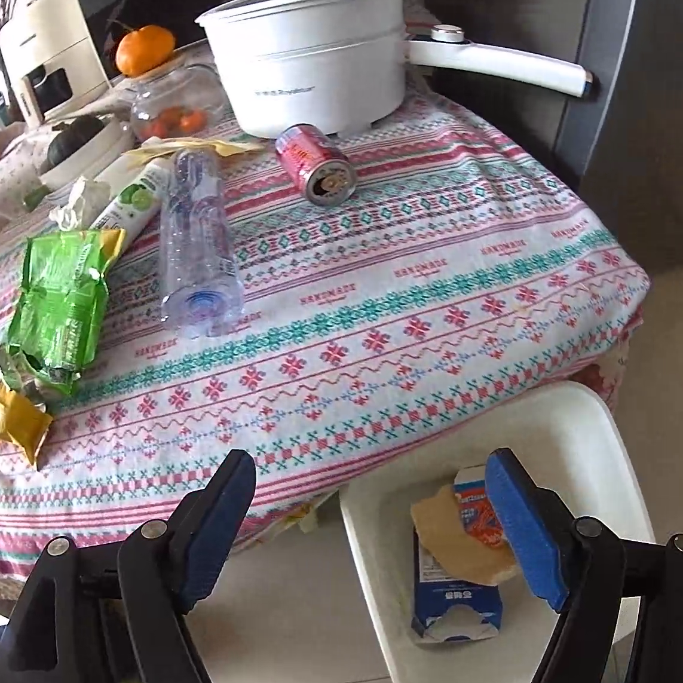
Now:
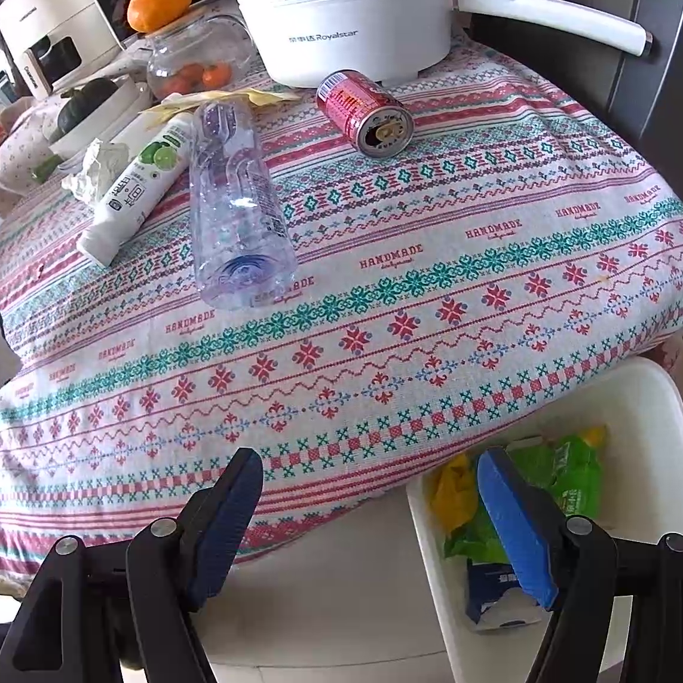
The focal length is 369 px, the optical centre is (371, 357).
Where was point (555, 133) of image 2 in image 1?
[490, 177]
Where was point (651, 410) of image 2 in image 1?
[584, 431]
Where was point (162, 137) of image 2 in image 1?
[139, 180]
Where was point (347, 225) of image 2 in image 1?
[292, 267]
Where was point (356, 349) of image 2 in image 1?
[292, 374]
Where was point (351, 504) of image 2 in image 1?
[284, 506]
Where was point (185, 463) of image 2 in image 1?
[145, 470]
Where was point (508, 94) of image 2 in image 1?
[451, 142]
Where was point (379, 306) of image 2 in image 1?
[314, 337]
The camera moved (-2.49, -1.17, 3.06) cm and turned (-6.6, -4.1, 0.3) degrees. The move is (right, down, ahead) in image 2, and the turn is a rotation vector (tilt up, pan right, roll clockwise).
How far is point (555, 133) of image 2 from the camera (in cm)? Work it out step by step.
In image 1: (490, 177)
Lens distortion: too large to triangulate
Depth by eye ≈ 24.5 cm
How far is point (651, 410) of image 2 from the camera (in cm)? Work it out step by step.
In image 1: (584, 431)
Lens distortion: too large to triangulate
Depth by eye ≈ 23.3 cm
